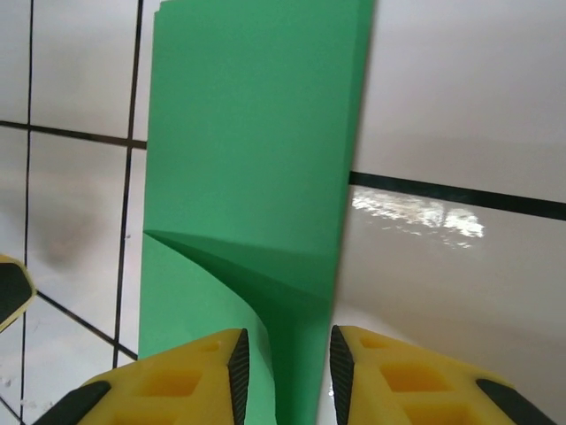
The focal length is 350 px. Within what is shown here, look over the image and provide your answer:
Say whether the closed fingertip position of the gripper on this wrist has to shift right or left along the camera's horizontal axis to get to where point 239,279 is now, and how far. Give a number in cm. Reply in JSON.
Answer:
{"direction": "left", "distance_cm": 1.8}

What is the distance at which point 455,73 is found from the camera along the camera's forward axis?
0.088m

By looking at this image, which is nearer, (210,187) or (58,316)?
(210,187)

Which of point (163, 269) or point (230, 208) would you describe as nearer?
point (230, 208)

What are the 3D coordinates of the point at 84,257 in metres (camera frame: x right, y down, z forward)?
(-0.106, 0.022, 0.185)

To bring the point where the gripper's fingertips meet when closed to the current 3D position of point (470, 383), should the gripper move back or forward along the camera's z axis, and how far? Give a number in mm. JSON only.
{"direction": "back", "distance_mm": 33}

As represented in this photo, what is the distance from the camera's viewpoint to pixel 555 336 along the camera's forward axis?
8.0 centimetres

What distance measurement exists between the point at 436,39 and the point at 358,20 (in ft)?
0.076

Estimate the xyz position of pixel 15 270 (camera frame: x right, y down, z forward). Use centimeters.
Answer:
(-10.6, 2.2, 13.8)

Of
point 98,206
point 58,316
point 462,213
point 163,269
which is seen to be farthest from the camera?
point 58,316

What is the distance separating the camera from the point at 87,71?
0.568 feet

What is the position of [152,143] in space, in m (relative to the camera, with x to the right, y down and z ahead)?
(-0.056, -0.031, 0.150)

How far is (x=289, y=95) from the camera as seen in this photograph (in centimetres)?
11.3

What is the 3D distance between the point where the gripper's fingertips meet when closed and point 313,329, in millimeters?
23

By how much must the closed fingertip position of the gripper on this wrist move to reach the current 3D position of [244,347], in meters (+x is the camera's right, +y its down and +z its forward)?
(-0.011, -0.002, -0.007)

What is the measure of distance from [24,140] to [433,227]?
23.8 centimetres

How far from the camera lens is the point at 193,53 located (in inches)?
5.29

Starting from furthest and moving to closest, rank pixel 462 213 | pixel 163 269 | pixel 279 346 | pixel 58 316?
pixel 58 316 → pixel 163 269 → pixel 279 346 → pixel 462 213

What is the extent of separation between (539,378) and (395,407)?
52 millimetres

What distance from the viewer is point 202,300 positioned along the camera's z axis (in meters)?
0.140

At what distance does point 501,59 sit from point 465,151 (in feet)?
0.074

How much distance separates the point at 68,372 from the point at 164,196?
13.7 centimetres

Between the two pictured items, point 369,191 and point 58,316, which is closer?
point 369,191

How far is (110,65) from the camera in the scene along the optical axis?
0.534 feet

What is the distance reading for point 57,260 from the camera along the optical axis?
0.201 m

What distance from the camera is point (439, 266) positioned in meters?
0.093

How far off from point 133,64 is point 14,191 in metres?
0.140
